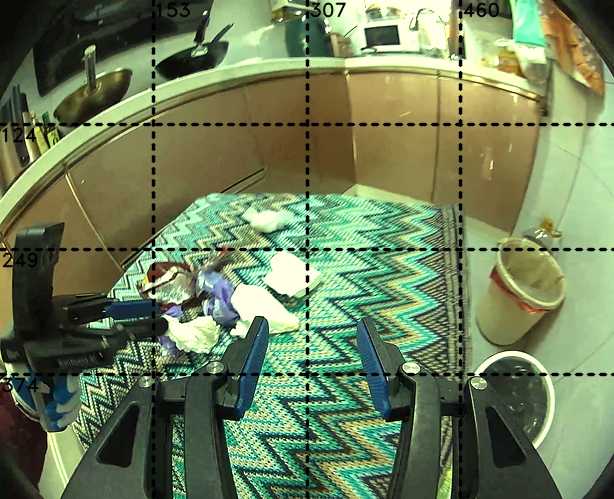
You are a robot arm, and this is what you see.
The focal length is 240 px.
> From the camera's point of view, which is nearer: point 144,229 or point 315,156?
point 144,229
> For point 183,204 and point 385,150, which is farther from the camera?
point 385,150
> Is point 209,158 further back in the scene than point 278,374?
yes
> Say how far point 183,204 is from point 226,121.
275 mm
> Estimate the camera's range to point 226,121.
582 mm
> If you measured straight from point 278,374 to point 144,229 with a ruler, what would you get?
552 mm
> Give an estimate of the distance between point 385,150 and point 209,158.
828 mm
